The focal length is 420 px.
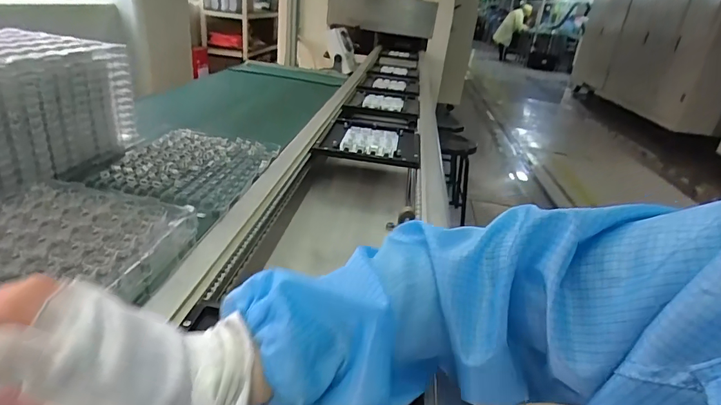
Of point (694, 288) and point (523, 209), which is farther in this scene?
point (523, 209)

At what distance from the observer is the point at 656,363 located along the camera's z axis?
21.9 centimetres

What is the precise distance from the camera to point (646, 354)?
0.227m

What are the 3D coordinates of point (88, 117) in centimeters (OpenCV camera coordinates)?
(-43.5, -13.6, 67.6)

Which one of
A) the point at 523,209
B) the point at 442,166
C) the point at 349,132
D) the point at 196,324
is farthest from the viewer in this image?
the point at 442,166

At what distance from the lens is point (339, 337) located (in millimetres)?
284

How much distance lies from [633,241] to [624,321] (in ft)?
0.166

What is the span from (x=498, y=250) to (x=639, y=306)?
0.353ft

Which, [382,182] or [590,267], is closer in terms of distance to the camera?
[590,267]

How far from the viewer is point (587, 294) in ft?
0.878

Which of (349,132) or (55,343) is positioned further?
(349,132)

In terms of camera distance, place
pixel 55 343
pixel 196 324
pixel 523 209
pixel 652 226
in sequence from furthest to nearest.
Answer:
pixel 196 324 > pixel 523 209 > pixel 652 226 > pixel 55 343

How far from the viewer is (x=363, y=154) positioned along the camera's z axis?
0.925m

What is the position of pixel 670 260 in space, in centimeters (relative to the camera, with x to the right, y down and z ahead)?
(16.7, 3.1, 22.8)

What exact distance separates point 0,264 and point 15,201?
118 mm

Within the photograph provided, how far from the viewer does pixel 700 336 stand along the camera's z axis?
0.205m

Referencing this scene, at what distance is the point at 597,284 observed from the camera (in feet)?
0.864

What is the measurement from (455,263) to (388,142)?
2.404 ft

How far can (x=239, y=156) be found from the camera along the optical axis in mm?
781

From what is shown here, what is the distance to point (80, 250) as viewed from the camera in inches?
16.74

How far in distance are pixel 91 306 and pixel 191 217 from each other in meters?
0.296

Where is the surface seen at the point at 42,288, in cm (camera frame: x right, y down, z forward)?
(-16.4, 4.4, 21.9)

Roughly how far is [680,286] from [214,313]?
1.285ft
